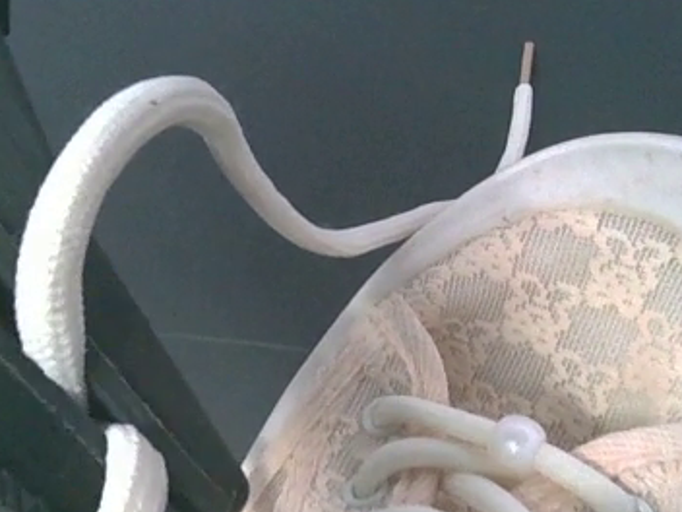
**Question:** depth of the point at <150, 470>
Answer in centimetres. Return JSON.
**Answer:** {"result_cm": 6.5}

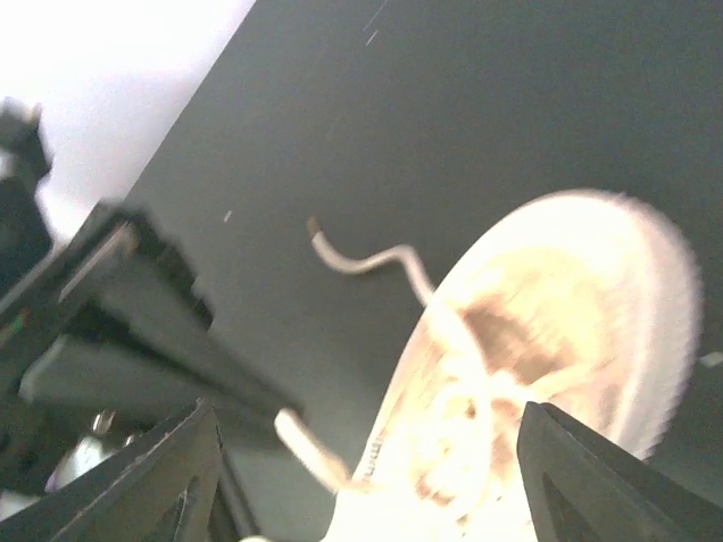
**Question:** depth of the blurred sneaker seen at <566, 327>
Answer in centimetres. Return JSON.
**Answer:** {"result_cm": 16.1}

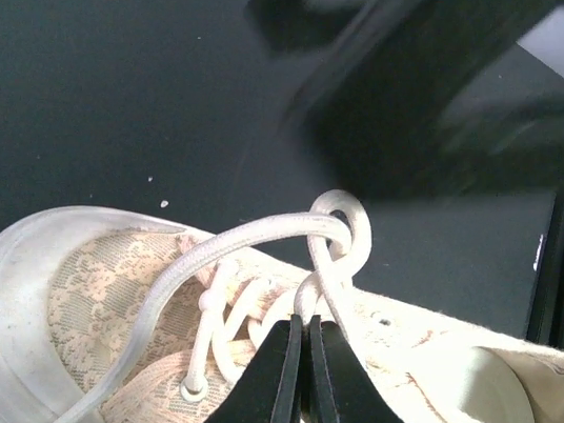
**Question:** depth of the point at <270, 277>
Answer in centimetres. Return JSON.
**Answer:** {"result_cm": 16.0}

